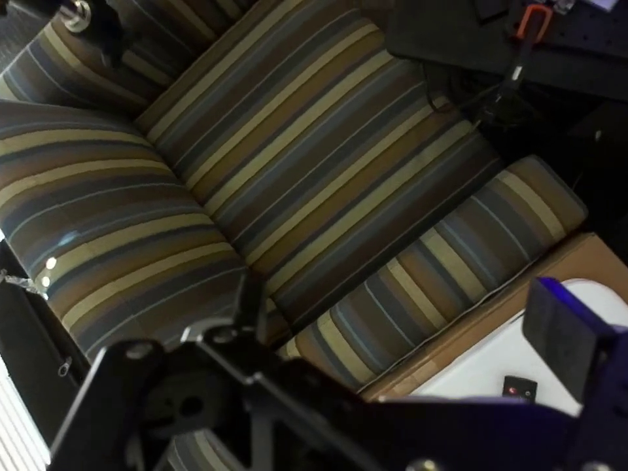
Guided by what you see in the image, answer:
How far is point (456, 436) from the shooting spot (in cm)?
8.5

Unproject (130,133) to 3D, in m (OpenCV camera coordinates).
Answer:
(-0.374, -0.208, 0.978)

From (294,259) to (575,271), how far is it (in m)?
0.50

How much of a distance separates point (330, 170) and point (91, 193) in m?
0.44

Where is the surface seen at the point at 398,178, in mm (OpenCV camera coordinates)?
(161, -110, 922)

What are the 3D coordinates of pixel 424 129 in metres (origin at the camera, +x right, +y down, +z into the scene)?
(0.213, -0.205, 0.926)

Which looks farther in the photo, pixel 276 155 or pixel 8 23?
pixel 8 23

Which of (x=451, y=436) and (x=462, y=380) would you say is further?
(x=462, y=380)

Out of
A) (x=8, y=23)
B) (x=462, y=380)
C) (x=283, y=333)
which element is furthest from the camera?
(x=8, y=23)

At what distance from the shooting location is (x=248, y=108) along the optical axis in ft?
3.31

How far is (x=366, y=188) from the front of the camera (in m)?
0.93

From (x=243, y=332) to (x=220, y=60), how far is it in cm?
102.3

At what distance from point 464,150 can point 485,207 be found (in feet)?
0.79

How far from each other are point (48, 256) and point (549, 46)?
732 mm

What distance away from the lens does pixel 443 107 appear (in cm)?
93.3

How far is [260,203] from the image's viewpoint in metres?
0.99

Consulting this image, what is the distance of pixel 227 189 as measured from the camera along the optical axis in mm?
1012

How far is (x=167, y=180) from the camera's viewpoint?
0.95 m

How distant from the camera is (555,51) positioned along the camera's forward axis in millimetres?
583

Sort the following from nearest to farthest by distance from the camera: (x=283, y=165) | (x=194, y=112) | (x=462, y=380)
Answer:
(x=462, y=380), (x=283, y=165), (x=194, y=112)

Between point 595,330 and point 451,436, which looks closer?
point 451,436

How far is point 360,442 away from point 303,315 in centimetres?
89.3

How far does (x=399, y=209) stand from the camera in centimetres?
91.7
